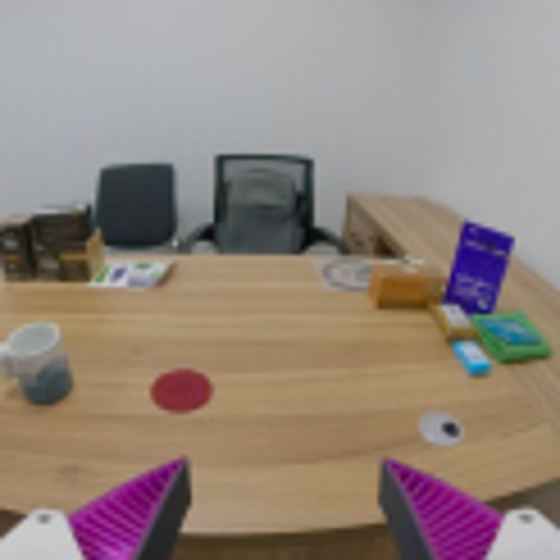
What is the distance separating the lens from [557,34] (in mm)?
842

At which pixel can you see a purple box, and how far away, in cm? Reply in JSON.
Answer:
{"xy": [475, 270], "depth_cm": 80.0}

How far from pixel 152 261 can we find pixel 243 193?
69.9 centimetres

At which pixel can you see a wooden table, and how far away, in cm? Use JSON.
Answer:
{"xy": [257, 425], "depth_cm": 50.7}

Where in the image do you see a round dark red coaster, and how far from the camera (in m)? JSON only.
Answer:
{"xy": [179, 389], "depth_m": 0.559}

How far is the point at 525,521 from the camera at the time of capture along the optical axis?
0.08m

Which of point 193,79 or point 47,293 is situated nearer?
point 47,293

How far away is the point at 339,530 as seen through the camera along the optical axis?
37.3cm

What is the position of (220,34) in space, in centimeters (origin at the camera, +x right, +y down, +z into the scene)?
(-29.5, -122.5, 167.6)

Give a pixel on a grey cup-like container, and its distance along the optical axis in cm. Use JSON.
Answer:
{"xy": [38, 361], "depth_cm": 46.7}

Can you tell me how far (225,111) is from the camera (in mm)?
1857

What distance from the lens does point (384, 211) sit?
4.989 feet

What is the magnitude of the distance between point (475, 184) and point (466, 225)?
34.62 inches

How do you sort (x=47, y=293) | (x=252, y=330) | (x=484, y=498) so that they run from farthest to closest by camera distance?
(x=47, y=293) → (x=252, y=330) → (x=484, y=498)

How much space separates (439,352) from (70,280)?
2.660ft

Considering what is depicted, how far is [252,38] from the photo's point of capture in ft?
5.59

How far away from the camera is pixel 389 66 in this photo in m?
1.82

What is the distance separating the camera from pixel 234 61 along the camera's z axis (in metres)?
1.75

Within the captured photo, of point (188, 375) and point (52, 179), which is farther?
point (52, 179)

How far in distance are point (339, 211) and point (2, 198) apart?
195.6 cm

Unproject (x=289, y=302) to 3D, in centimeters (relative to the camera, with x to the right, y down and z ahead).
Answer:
(1.8, 4.6, 81.8)
